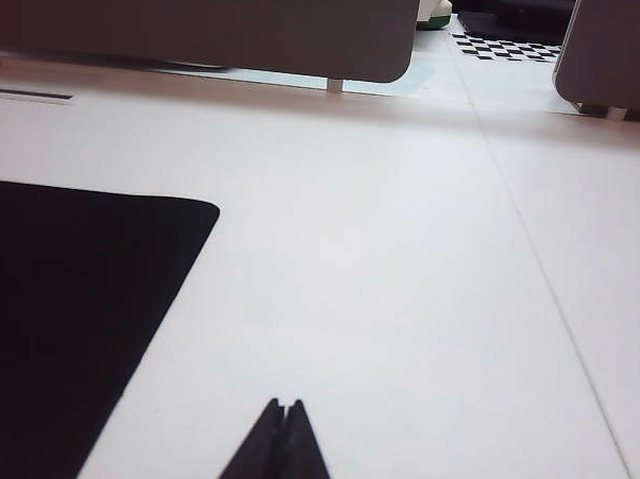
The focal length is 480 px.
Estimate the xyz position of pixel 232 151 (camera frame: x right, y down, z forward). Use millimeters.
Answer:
(-95, -96, 525)

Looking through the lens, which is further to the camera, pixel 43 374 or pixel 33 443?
pixel 43 374

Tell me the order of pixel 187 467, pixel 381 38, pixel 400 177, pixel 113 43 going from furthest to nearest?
pixel 113 43
pixel 381 38
pixel 400 177
pixel 187 467

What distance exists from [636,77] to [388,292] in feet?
1.807

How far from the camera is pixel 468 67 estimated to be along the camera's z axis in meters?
0.879

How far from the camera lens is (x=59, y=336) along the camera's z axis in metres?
0.293

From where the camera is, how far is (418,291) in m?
0.352

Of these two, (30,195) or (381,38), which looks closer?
(30,195)

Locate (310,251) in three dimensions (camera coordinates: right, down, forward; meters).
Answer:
(-0.007, 0.009, 0.384)

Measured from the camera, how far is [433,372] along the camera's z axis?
0.956ft

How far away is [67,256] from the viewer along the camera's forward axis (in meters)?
0.356

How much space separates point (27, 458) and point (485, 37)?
1156mm

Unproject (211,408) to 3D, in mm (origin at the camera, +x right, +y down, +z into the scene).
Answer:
(-58, 90, 262)

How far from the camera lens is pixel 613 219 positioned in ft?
1.504

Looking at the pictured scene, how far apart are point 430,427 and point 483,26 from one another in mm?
1144

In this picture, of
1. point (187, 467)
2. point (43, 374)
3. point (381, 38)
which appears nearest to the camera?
point (187, 467)

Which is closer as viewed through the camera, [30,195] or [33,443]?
[33,443]

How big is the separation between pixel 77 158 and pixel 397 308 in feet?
1.165

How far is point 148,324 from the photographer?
30.6 cm

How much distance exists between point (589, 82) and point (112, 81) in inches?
26.06

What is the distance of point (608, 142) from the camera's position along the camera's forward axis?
2.040 ft

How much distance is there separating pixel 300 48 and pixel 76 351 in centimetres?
52.6

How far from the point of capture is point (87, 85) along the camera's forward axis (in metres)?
0.660
